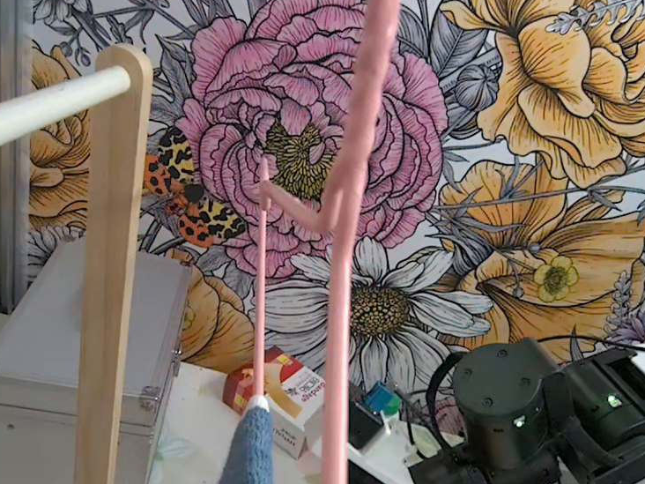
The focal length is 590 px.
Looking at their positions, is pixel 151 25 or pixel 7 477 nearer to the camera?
pixel 7 477

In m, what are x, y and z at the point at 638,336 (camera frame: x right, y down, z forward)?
(0.452, 0.129, 0.828)

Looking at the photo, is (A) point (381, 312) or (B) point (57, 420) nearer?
(B) point (57, 420)

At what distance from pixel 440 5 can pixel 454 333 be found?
410mm

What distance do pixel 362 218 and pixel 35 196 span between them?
0.445m

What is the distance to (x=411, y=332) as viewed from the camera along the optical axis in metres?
0.855

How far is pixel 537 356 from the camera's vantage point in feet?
1.295

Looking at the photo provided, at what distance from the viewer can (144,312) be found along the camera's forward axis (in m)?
0.645

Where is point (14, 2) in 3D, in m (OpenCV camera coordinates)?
(-0.353, -0.253, 0.714)

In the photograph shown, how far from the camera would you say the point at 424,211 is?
783mm

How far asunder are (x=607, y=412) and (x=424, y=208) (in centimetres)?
41.5

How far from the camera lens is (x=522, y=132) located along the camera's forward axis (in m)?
0.735

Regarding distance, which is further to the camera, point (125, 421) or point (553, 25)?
point (553, 25)

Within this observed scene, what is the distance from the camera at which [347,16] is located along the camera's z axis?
703mm

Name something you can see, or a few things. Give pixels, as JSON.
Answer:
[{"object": "hanger", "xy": [364, 146]}]

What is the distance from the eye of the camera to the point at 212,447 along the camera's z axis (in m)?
0.719

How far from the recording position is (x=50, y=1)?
2.377ft

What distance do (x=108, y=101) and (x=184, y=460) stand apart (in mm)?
489
